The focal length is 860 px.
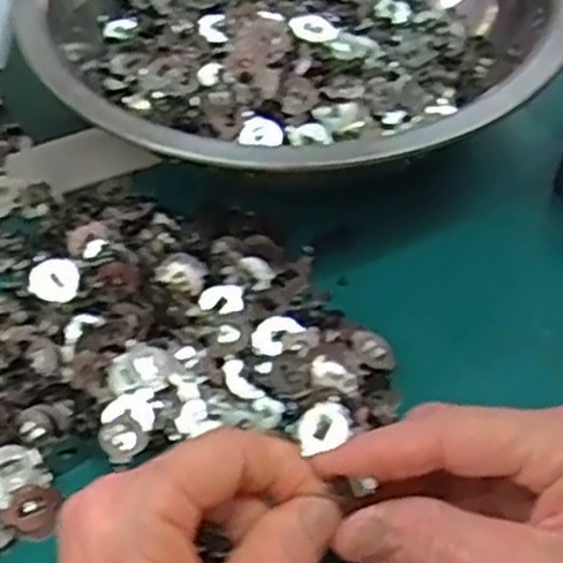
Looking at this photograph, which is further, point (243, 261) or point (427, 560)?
point (243, 261)

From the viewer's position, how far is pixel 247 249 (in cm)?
38.0

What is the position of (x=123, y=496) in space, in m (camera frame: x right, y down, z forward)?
(-0.043, 0.058, 0.232)

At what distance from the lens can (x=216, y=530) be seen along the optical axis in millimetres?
266

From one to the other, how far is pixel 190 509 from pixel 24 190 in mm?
225

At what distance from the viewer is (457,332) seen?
388 millimetres

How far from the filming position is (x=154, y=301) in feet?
1.18

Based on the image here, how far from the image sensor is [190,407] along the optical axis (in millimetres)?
334

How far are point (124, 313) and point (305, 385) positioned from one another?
78mm

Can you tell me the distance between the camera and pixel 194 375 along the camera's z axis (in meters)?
0.34

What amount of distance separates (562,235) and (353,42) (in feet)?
0.42

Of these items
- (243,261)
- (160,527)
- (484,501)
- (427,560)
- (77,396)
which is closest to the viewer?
(160,527)

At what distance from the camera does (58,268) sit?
14.62 inches

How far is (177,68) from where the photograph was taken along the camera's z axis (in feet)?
1.30

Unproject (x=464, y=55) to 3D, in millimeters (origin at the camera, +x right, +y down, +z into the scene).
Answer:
(96, -119, 456)

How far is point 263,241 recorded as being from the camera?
384 millimetres

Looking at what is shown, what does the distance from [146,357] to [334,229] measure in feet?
0.37

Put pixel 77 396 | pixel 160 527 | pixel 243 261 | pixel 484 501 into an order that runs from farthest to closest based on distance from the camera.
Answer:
pixel 243 261
pixel 77 396
pixel 484 501
pixel 160 527

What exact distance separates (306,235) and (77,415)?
5.35 inches

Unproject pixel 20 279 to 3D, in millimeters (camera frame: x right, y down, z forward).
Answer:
(-115, -1, 370)

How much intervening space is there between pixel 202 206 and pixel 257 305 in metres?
0.07

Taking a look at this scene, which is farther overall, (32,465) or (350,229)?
(350,229)

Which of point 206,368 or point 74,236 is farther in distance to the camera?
point 74,236
